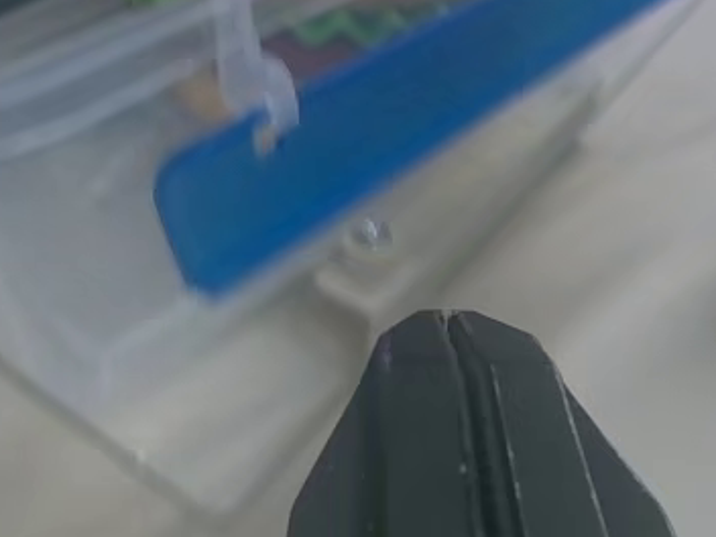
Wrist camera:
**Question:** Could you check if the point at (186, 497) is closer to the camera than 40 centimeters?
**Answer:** Yes.

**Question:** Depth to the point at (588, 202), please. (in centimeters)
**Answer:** 23.3 centimeters.

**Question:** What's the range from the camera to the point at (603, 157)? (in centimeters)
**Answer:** 24.7 centimeters.

